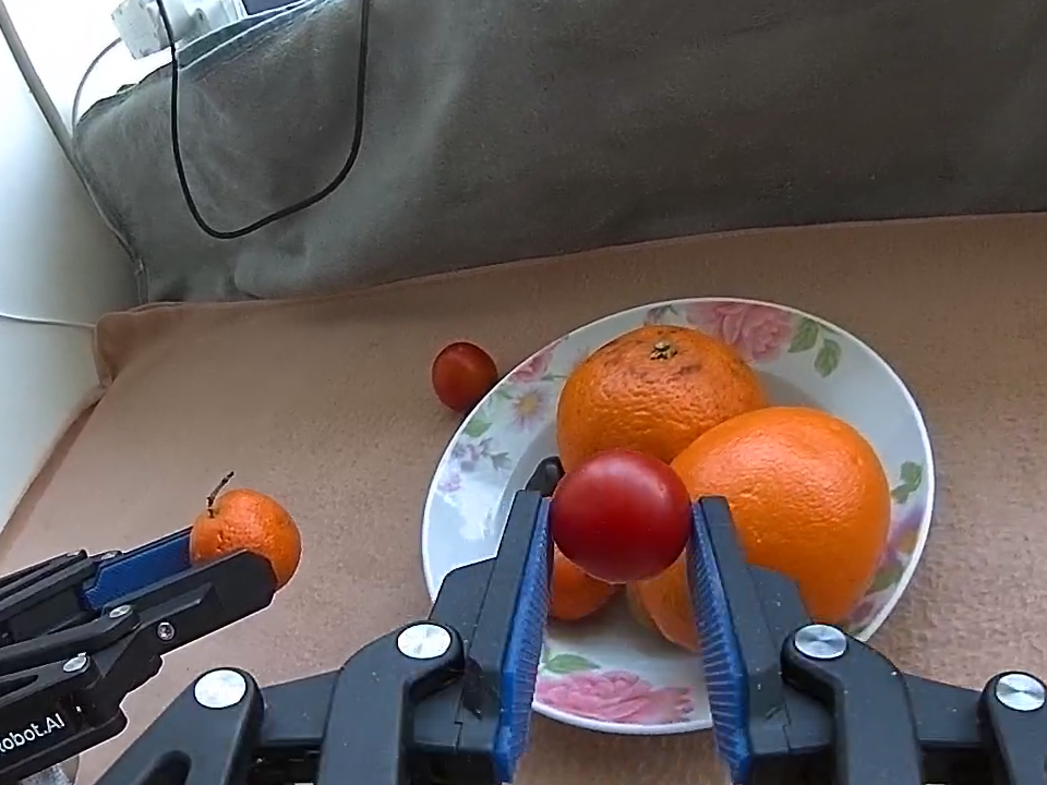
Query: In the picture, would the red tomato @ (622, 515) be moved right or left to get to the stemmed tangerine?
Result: left
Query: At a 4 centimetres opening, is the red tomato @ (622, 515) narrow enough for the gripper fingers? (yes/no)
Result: yes
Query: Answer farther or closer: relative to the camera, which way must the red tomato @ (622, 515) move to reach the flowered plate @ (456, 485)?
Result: farther
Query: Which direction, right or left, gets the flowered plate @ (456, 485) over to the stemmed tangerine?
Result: left
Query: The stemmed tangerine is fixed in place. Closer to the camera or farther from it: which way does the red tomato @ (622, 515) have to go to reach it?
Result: farther
